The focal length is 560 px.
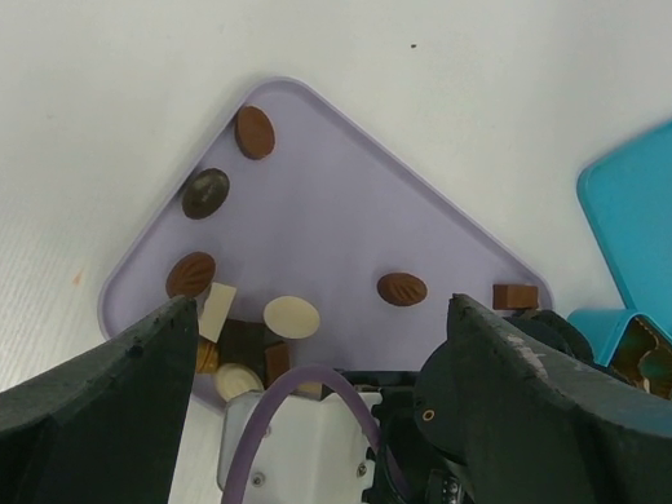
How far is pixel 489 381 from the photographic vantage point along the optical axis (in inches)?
4.36

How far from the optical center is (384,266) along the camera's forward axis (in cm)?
42.0

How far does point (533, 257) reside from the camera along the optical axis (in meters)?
0.48

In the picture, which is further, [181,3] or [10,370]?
[181,3]

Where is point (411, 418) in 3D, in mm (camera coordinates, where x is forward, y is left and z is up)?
(264, -35, -78)

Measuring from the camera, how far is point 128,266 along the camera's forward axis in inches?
13.73

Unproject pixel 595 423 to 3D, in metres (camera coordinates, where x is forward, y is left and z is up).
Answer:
(0.069, -0.032, -0.021)

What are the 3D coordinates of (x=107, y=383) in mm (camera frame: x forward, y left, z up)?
(88, 36, -21)

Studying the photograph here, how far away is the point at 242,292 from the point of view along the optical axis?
0.38m

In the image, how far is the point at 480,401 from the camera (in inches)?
4.58

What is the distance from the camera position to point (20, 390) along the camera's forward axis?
8.6 cm

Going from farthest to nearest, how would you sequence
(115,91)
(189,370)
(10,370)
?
(115,91), (10,370), (189,370)

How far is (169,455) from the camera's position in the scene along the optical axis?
12.1 centimetres

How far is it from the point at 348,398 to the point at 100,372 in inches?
6.40

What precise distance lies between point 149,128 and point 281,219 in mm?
106

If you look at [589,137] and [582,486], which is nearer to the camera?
[582,486]

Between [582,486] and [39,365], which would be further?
[39,365]

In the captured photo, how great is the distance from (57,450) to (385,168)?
37.6 cm

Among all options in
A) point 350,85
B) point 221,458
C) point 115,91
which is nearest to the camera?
point 221,458

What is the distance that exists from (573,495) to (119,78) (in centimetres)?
36.2

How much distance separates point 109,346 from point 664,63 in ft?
2.09

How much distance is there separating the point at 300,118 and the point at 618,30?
36.0 cm

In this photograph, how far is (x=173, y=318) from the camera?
0.408 ft
